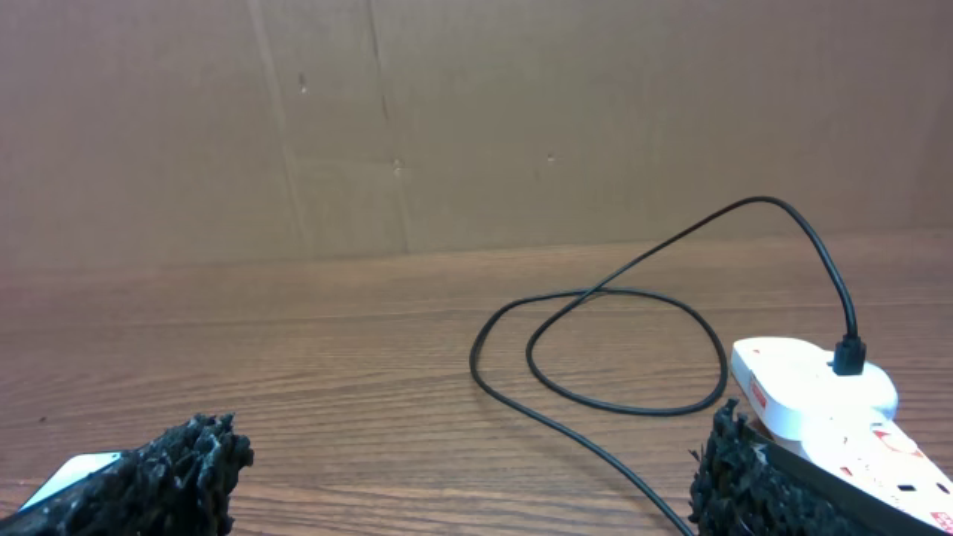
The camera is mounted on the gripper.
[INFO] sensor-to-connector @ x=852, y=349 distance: 271 millimeters
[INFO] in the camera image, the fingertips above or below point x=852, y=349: below
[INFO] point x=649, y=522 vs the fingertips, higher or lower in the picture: lower
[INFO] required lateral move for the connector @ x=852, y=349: right
